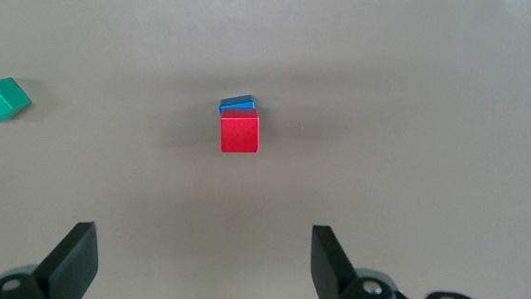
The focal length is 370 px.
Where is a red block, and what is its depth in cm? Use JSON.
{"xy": [240, 126], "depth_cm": 47.1}
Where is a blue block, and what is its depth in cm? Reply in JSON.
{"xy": [244, 102], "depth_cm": 52.5}
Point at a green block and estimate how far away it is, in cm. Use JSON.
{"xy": [1, 98], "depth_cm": 51.9}
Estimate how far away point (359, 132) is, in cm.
57.2
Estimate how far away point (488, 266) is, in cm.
61.6
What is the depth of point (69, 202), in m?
0.61
